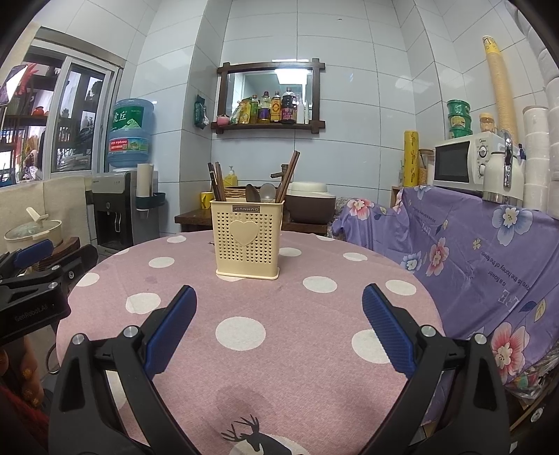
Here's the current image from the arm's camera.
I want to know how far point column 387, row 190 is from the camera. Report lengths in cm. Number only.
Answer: 134.1
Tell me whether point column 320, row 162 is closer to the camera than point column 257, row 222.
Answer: No
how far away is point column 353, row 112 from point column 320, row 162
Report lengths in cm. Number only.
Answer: 43.4
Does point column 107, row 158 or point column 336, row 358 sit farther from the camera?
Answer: point column 107, row 158
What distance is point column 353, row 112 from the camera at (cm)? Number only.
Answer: 125.8
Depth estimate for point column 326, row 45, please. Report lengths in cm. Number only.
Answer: 114.7
